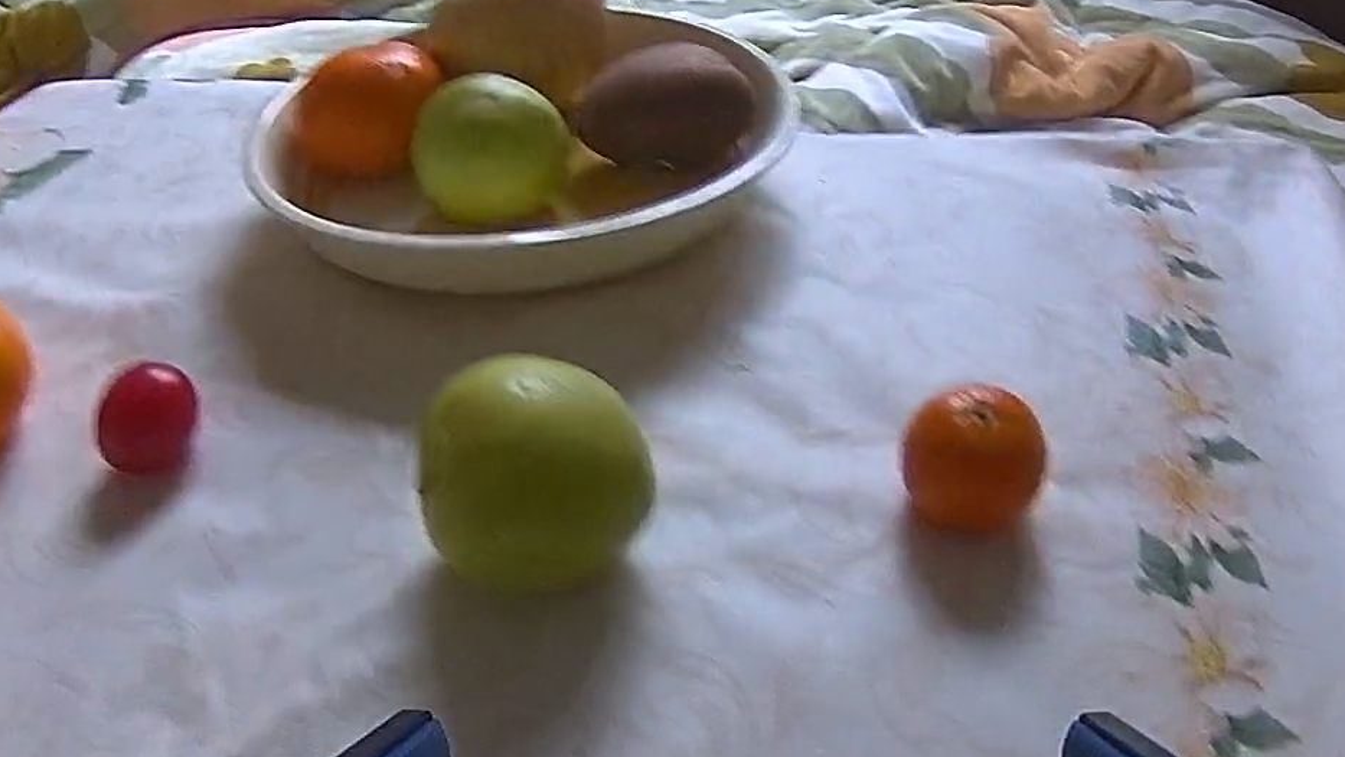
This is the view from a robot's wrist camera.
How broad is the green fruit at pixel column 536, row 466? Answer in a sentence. Side to side, the width of the green fruit at pixel column 536, row 466 is about 2.0 inches.
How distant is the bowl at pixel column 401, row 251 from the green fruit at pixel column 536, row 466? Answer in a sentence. The Euclidean distance from the green fruit at pixel column 536, row 466 to the bowl at pixel column 401, row 251 measures 4.3 inches.
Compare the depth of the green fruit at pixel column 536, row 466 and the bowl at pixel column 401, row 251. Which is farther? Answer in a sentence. In terms of distance to the camera, between the green fruit at pixel column 536, row 466 and the bowl at pixel column 401, row 251 the larger belongs to the bowl.
